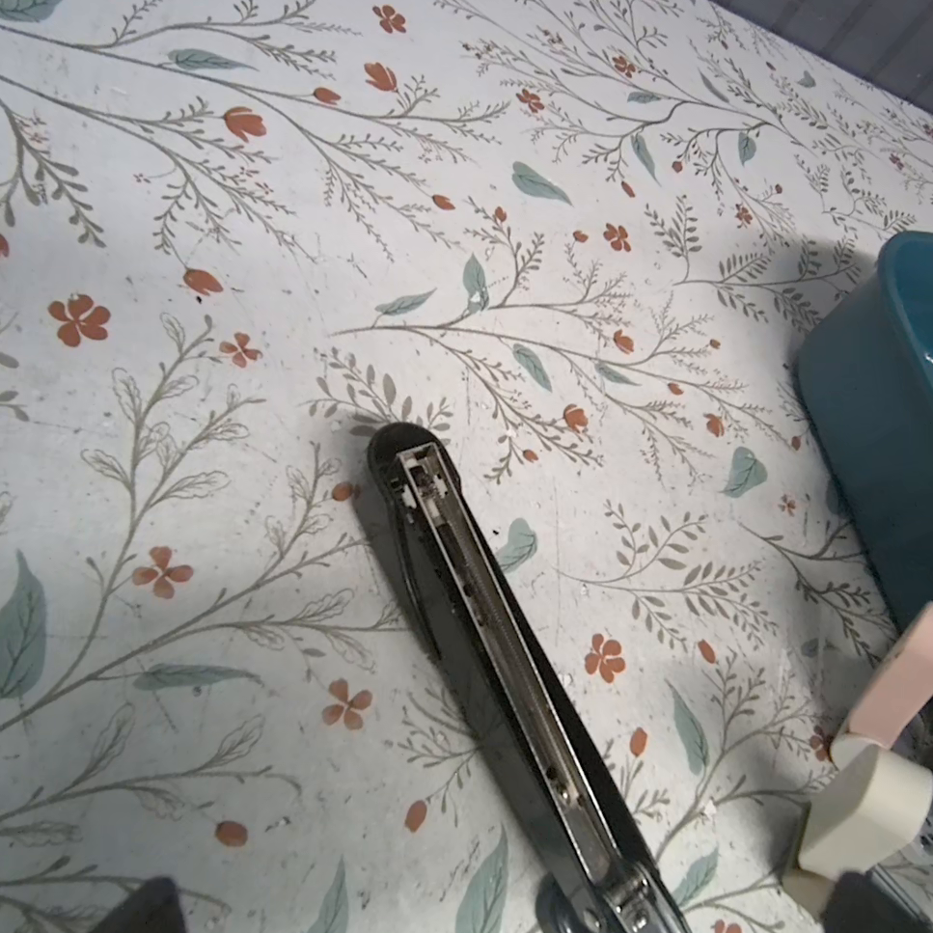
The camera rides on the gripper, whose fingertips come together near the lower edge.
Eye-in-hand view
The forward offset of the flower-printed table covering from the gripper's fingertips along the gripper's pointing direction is 0.155 m.
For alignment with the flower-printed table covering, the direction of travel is left.
